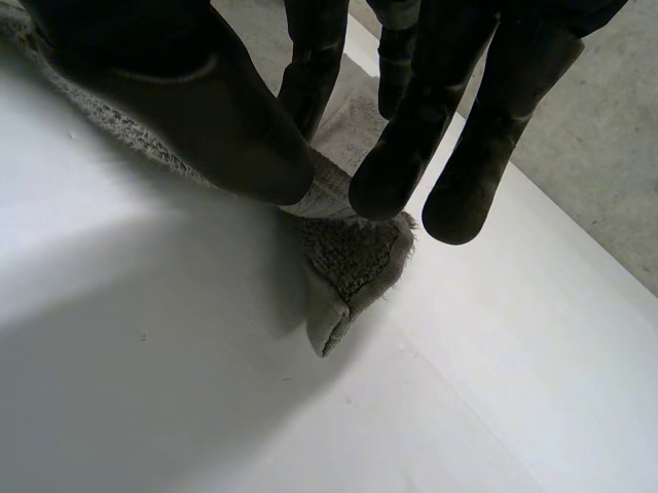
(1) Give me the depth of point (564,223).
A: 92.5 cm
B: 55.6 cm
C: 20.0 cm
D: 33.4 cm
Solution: B
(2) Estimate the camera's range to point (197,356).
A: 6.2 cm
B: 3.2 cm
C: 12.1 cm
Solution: C
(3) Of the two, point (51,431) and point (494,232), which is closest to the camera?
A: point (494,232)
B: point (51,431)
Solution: B
